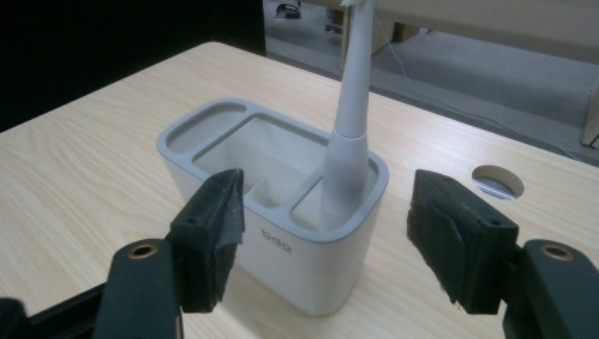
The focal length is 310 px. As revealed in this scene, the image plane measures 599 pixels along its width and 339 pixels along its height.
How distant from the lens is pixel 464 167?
1.104 ft

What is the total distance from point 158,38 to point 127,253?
46.76 inches

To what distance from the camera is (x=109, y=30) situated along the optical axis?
2.995ft

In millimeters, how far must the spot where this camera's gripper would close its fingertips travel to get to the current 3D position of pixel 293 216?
55

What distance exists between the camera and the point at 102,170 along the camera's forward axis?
1.140 feet

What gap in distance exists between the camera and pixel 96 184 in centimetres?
33.1

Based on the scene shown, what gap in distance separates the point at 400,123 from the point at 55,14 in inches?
36.61

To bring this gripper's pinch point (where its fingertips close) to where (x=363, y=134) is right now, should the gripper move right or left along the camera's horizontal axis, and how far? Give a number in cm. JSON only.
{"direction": "right", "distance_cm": 2.2}

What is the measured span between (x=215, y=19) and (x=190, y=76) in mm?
904

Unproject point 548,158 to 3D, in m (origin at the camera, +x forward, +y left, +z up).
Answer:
(0.343, -0.281, 0.012)

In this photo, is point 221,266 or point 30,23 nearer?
point 221,266

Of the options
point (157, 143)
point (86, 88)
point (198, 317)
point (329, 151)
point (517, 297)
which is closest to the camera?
point (517, 297)

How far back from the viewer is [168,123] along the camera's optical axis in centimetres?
40.6

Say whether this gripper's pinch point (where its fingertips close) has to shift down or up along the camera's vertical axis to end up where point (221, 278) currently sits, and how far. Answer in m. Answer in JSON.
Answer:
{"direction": "down", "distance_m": 0.020}

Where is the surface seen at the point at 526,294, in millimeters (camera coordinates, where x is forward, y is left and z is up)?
(61, -45, -25)

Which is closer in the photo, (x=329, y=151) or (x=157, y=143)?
(x=329, y=151)

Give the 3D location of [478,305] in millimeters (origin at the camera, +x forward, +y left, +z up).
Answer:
(71, -42, -32)

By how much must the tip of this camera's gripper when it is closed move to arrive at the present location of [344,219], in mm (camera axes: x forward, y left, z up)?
(65, -17, -22)

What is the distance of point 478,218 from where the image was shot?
68 mm

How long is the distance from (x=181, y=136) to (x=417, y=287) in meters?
0.215

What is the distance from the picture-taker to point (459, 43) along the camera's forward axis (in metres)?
2.072

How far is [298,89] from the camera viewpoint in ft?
1.515

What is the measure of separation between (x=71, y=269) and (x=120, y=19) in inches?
36.47

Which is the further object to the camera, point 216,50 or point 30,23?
point 30,23

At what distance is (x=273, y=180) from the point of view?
10.88 inches

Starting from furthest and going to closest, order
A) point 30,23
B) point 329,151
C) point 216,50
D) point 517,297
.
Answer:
point 30,23
point 216,50
point 329,151
point 517,297

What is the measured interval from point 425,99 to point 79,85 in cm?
150.2
